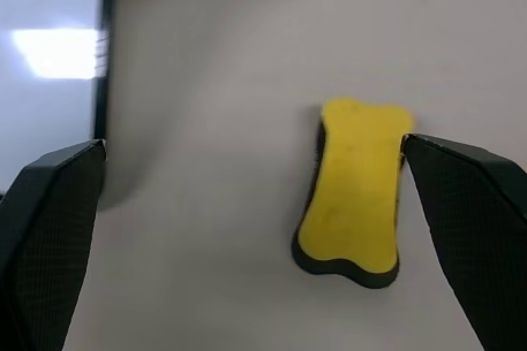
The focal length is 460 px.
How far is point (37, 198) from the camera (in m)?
0.069
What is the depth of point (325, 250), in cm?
17.0
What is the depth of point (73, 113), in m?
0.177
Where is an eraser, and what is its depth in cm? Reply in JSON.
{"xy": [358, 189], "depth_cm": 17.9}
